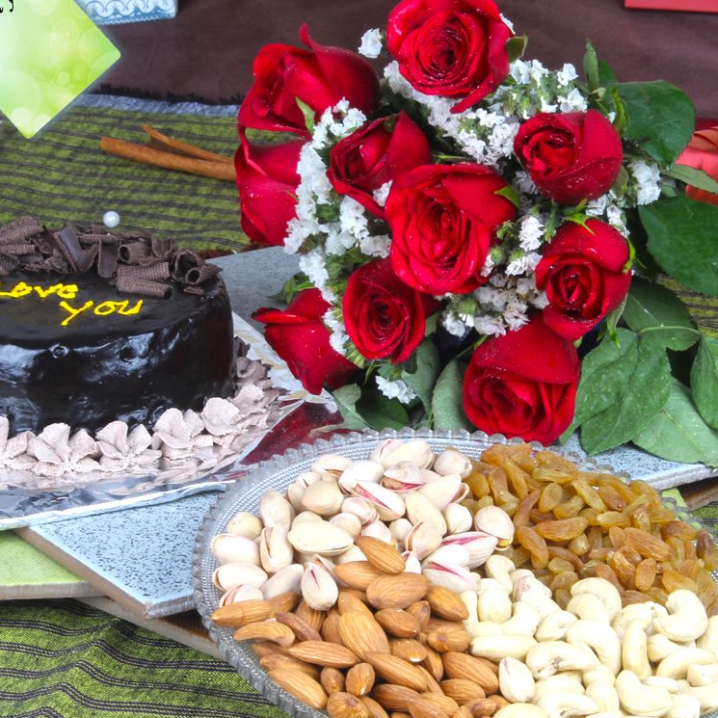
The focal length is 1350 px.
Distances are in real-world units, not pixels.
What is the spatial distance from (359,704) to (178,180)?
3.18 feet

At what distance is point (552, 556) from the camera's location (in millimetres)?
691

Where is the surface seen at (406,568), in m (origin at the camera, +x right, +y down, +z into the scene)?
(0.02, 0.10, 0.65)

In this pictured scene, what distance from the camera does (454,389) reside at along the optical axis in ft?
2.95

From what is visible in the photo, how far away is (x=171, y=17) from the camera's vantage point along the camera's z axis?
1.78 m

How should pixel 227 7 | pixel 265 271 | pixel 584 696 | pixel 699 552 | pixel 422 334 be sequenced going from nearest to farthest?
pixel 584 696, pixel 699 552, pixel 422 334, pixel 265 271, pixel 227 7

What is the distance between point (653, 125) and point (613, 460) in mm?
218

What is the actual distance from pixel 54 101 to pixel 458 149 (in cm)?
30

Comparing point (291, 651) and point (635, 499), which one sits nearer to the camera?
point (291, 651)

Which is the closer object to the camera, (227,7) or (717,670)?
(717,670)

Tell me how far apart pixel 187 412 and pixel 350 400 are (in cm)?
11

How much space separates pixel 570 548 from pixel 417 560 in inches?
3.5

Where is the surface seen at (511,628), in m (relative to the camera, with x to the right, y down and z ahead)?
(0.07, 0.12, 0.62)

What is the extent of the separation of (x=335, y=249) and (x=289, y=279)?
0.66 ft

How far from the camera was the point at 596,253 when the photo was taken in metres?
0.78

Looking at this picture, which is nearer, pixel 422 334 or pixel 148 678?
pixel 148 678

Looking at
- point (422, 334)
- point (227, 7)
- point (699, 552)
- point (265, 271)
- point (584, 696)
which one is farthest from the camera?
point (227, 7)

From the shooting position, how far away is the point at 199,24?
176 centimetres

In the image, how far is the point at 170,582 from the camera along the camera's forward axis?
0.73m

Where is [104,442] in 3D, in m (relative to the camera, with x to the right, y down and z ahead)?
(-0.16, 0.05, 0.87)

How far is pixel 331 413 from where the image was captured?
95cm

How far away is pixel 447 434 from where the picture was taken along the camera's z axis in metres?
0.81

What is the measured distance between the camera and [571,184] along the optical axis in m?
0.77
